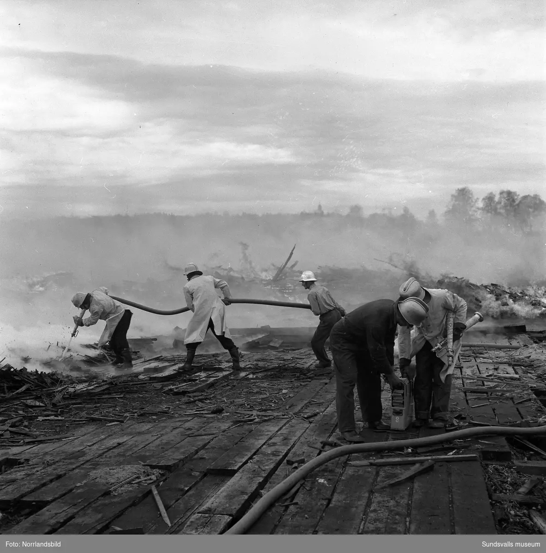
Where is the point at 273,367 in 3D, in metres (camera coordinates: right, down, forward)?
(0.00, 1.70, 11.06)

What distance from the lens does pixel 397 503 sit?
13.6 ft

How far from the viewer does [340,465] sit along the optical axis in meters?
5.03

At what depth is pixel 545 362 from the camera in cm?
1031

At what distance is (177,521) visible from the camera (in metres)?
4.05

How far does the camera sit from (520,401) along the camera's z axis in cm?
746

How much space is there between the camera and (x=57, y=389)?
9406 mm

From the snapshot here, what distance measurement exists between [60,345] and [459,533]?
1250 centimetres

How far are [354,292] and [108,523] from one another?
64.4ft

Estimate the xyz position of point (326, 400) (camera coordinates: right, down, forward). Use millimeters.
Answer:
(729, 1686, 8008)

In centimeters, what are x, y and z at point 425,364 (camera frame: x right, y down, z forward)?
(168, 98, 652)

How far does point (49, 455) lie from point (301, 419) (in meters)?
2.76

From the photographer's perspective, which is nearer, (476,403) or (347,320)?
(347,320)

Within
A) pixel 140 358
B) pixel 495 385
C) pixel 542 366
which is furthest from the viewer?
pixel 140 358

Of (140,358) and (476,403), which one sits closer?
(476,403)

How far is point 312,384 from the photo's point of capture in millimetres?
9375

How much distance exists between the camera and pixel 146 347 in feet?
49.1

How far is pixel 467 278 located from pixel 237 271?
9284mm

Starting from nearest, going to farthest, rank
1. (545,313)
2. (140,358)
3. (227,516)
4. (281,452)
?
(227,516), (281,452), (140,358), (545,313)

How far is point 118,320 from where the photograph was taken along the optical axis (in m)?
11.5

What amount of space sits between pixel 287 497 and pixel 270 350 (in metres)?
9.23

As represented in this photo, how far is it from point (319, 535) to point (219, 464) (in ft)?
5.92

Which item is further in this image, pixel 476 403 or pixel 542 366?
pixel 542 366
